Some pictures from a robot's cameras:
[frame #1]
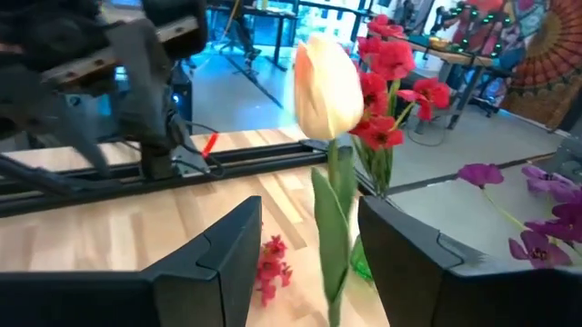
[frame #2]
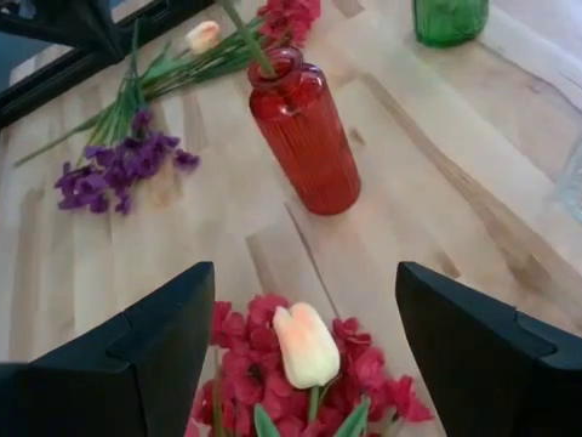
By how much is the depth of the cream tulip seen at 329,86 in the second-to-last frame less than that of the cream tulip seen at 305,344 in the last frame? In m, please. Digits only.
0.09
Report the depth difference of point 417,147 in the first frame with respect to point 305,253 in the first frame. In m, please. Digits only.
2.49
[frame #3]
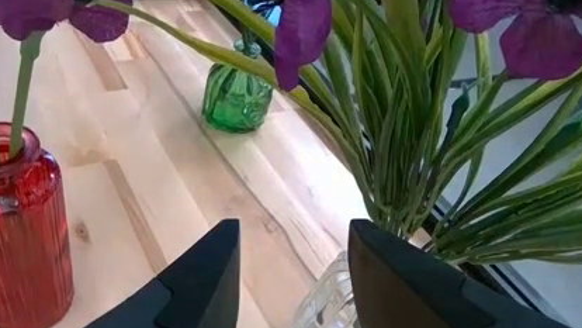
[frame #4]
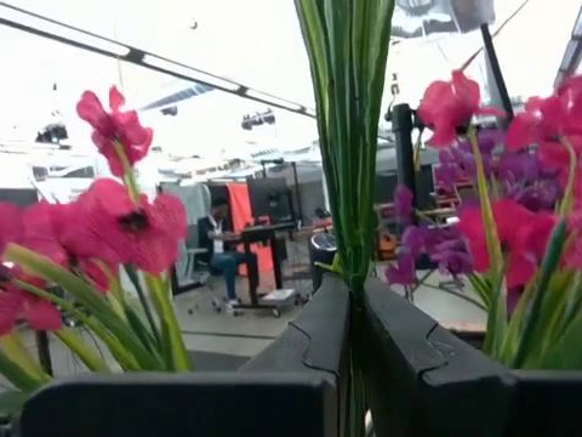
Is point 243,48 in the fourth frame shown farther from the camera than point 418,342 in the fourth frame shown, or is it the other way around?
point 243,48 in the fourth frame shown
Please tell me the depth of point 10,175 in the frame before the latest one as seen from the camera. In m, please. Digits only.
0.20
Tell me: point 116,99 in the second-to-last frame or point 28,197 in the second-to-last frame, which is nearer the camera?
point 28,197 in the second-to-last frame
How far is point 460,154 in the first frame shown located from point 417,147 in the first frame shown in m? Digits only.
0.45
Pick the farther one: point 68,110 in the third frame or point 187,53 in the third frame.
point 187,53 in the third frame
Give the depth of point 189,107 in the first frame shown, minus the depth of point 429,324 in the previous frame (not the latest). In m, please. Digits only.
2.02
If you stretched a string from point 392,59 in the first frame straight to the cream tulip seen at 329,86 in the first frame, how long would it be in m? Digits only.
0.16
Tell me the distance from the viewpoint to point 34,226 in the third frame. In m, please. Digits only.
0.22
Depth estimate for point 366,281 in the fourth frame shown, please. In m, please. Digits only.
0.10
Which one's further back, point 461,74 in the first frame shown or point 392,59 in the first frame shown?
point 461,74 in the first frame shown
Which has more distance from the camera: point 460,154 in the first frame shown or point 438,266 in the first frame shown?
point 460,154 in the first frame shown
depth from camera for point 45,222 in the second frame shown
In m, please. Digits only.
0.44
